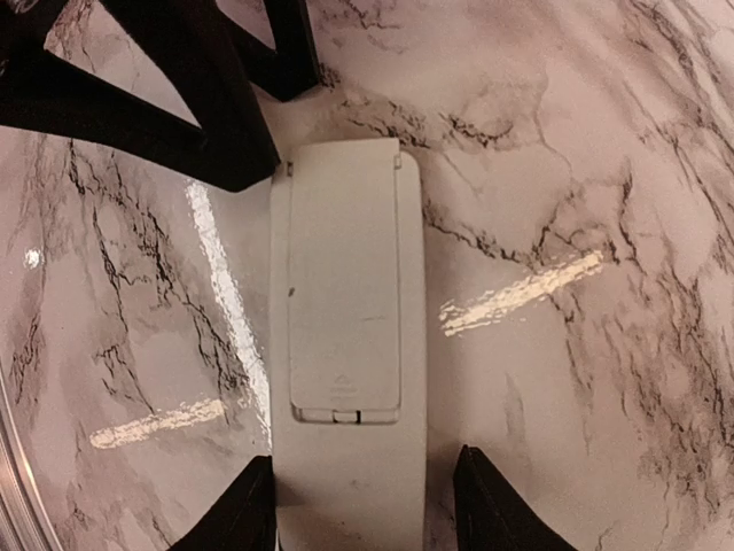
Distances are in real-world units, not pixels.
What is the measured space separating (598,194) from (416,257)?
63 mm

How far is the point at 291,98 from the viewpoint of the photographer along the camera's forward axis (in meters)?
0.114

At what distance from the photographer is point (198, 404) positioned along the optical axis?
4.23 inches

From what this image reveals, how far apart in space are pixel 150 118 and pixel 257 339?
6.4 centimetres

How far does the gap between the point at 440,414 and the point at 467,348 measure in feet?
0.062

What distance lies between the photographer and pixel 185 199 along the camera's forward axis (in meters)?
0.116

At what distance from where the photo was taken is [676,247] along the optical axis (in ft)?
0.310

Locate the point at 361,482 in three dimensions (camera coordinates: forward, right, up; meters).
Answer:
(0.078, 0.001, -0.046)

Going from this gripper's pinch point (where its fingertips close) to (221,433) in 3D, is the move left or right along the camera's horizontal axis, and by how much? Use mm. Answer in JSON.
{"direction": "left", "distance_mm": 42}

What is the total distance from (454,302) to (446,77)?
0.069 m

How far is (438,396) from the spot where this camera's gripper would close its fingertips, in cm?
2.7

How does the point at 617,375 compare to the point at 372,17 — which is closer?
the point at 617,375

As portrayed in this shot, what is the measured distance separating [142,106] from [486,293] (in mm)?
96

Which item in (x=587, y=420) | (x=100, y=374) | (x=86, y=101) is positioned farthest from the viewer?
(x=100, y=374)

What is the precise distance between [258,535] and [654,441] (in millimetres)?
113

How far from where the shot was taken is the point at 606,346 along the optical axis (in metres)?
0.095

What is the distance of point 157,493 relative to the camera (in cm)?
10.6

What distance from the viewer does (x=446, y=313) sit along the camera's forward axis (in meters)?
0.102

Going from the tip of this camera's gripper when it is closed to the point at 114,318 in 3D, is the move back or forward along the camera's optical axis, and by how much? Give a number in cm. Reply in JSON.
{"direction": "forward", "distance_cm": 2.1}

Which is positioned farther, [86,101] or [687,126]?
[687,126]

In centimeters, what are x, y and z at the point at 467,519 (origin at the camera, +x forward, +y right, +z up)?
(8.1, 2.6, -6.0)

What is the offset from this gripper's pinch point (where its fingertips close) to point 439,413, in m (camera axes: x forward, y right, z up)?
(0.005, 0.019, 0.014)

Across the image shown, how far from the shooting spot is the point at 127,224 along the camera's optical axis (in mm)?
118

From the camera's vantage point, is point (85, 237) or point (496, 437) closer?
point (496, 437)

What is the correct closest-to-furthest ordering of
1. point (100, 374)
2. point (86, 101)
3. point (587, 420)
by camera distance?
point (86, 101) < point (587, 420) < point (100, 374)

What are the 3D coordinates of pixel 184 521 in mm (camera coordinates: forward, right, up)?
(103, -57, -81)

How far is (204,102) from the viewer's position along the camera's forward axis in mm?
67
